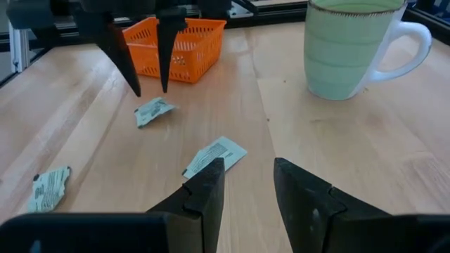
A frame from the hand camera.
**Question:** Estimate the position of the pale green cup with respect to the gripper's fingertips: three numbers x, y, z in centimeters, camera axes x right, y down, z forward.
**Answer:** (10.5, -10.9, 9.4)

